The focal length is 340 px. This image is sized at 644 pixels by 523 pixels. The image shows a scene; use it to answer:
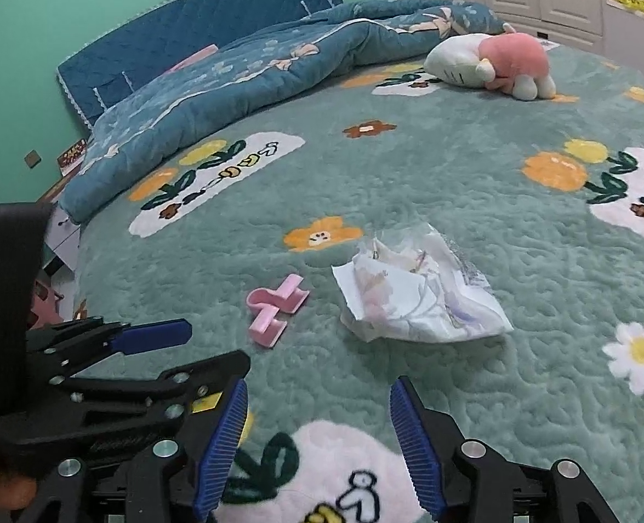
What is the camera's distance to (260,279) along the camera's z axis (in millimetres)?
342

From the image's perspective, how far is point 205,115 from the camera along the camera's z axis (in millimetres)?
722

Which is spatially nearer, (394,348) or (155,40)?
(394,348)

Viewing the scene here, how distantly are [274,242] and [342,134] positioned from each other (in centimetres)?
26.7

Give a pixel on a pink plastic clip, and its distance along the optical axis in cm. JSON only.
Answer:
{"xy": [274, 308], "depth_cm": 28.5}

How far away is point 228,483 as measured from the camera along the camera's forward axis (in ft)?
0.653

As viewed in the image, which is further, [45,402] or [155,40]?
[155,40]

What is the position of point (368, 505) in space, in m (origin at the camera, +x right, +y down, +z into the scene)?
(0.029, 0.147, 0.166)

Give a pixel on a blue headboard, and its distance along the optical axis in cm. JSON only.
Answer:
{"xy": [195, 42], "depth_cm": 152.7}

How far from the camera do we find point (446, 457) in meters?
0.071

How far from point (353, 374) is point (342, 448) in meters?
0.058

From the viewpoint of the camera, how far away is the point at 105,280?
17.76 inches

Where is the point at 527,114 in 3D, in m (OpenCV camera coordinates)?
(0.337, -0.254, 0.448)

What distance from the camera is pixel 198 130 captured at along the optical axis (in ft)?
2.383

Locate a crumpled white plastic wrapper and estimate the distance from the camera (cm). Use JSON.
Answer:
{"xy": [417, 289], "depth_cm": 20.3}

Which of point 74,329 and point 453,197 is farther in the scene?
point 453,197

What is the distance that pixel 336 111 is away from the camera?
0.640 m

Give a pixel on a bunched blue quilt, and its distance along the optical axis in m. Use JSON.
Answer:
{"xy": [260, 71], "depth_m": 0.780}

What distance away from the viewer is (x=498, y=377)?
20.2 centimetres

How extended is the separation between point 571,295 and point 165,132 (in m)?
0.814

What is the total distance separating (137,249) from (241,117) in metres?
0.455
